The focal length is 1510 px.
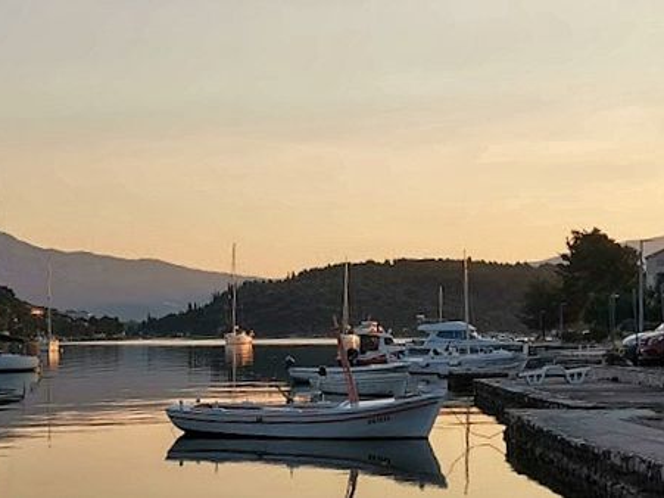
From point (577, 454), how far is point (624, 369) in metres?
21.8

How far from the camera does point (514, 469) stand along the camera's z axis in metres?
29.6

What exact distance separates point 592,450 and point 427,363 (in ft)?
145

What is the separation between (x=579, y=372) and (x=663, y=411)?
18553mm

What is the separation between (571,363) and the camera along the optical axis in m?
65.9

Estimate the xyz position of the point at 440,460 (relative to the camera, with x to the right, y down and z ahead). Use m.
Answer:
(2.28, 4.43, 31.80)

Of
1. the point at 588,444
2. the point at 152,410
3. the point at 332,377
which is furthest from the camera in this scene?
the point at 332,377

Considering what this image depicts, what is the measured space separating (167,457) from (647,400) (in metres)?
12.0

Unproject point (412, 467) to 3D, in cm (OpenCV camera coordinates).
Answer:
(162, 439, 3041)

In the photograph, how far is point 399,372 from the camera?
194 ft

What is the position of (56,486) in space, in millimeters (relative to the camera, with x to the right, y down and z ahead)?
(-4928, 4260, 26795)

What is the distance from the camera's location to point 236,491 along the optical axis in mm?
26947

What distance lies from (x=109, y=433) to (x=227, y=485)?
11176mm

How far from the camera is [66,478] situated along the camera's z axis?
28.1m

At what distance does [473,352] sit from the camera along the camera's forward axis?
7434cm

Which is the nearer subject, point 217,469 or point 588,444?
point 588,444

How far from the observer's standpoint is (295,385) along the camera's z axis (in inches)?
2599

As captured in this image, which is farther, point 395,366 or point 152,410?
point 395,366

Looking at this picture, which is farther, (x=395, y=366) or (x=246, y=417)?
(x=395, y=366)

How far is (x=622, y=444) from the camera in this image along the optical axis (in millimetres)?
24495

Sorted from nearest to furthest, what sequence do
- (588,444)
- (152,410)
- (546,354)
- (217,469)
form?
(588,444), (217,469), (152,410), (546,354)

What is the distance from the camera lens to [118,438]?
1460 inches

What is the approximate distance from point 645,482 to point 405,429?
13665mm
